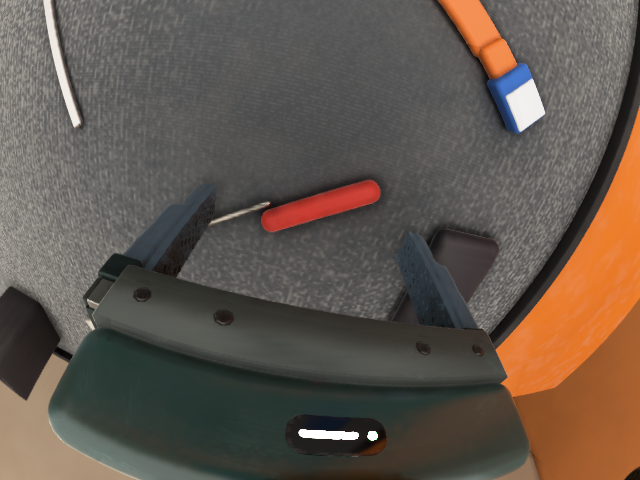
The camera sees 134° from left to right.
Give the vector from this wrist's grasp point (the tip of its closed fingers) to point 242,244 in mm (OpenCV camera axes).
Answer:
(-50, 12, 34)

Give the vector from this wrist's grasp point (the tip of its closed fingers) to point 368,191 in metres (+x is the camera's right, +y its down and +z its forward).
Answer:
(0.032, -0.018, 0.000)

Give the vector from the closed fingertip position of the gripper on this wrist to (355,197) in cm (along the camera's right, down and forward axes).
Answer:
(2.5, -1.5, 0.2)

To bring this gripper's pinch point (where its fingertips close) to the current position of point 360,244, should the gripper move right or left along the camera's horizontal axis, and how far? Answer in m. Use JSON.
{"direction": "right", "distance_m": 0.032}

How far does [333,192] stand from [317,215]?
16mm

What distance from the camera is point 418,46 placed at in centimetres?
11.8

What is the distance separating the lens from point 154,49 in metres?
0.11

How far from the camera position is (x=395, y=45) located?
0.12 metres

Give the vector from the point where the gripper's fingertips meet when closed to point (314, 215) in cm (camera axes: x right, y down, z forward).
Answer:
(0.1, -0.5, 0.7)

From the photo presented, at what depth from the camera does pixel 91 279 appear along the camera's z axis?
208 millimetres

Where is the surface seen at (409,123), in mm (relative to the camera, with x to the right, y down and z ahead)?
(52, -67, 143)

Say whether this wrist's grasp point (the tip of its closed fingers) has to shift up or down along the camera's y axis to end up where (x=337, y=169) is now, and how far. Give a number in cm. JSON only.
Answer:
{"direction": "up", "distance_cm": 3.3}

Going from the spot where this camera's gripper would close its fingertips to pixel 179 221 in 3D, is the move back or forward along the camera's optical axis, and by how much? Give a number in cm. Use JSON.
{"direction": "back", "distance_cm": 4.9}

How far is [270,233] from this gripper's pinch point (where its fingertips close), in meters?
0.04

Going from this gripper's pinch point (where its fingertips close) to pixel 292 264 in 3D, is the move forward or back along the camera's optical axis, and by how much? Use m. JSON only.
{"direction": "forward", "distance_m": 0.044}

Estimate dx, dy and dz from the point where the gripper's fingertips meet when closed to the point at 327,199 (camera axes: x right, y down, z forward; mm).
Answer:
(9, -14, 4)

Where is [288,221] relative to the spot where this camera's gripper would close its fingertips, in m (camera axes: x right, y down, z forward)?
(-0.014, -0.002, 0.009)

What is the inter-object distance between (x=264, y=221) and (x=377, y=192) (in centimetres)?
6.9

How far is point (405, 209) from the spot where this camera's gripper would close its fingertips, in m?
0.07

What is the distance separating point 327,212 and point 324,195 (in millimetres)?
10
